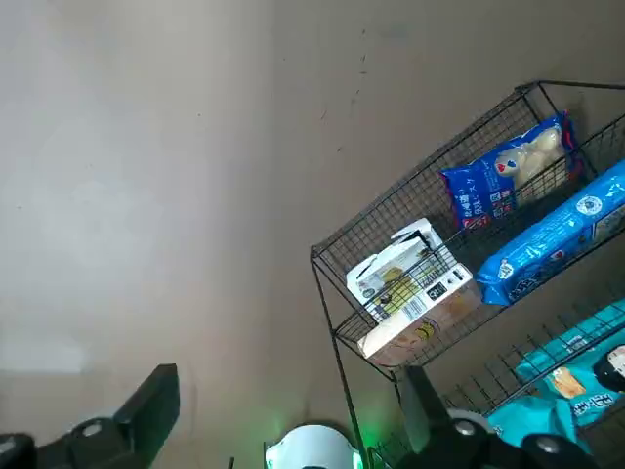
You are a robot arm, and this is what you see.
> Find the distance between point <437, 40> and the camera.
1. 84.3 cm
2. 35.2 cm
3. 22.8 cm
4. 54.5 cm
4
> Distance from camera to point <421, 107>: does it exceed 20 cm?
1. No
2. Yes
2
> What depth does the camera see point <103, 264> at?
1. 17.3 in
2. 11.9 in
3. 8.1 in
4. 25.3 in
4
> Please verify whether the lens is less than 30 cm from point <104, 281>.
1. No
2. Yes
1
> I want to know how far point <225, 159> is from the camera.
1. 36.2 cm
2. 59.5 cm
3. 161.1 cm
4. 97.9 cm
2
